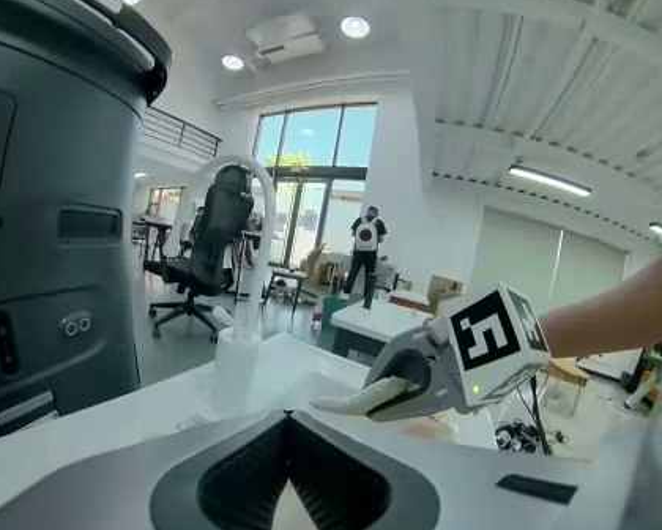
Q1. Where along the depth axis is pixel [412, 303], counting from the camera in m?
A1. 1.97 meters.

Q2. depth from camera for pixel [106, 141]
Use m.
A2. 0.24 meters.

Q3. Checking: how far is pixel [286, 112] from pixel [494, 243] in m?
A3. 5.50 meters.

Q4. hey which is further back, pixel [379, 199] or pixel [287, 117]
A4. Pixel [287, 117].

